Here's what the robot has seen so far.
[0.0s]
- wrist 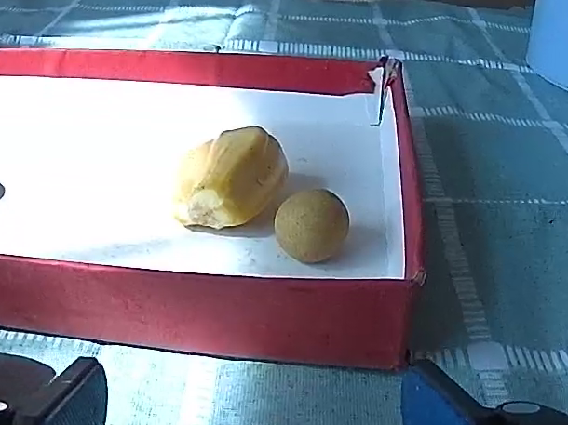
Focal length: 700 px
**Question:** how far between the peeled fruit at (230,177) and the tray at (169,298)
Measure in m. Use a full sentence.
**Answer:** The peeled fruit at (230,177) and the tray at (169,298) sit about 0.079 metres from each other.

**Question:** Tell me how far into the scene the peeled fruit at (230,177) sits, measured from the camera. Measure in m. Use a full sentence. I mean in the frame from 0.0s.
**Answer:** The peeled fruit at (230,177) has a depth from the camera of 0.268 metres.

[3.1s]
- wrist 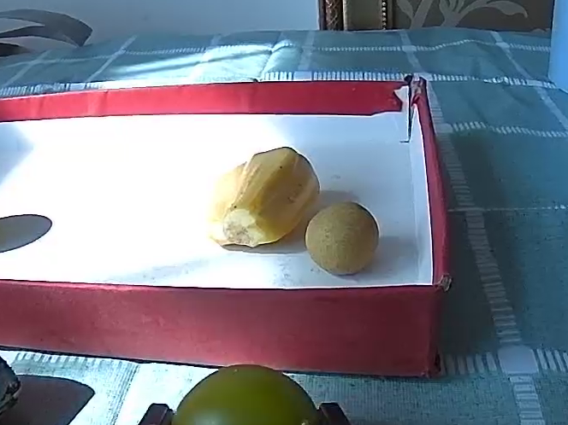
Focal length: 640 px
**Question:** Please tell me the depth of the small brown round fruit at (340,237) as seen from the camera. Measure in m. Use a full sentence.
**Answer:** From the lens, the small brown round fruit at (340,237) is about 0.230 metres away.

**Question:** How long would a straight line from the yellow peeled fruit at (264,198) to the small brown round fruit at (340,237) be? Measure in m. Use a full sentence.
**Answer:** The 3D distance between the yellow peeled fruit at (264,198) and the small brown round fruit at (340,237) comes to 0.038 metres.

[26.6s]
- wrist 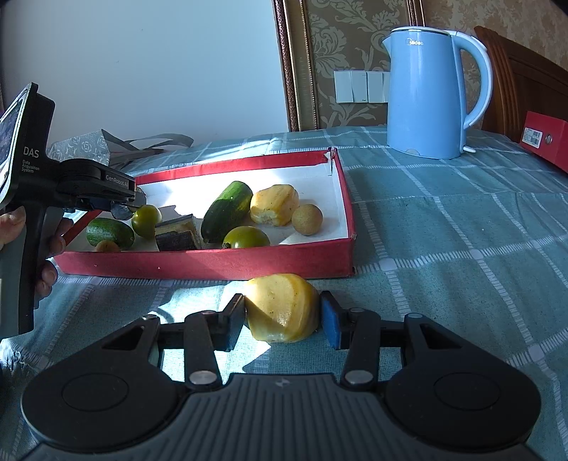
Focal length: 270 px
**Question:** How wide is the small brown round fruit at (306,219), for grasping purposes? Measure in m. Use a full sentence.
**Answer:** In reality, the small brown round fruit at (306,219) is 0.027 metres wide.

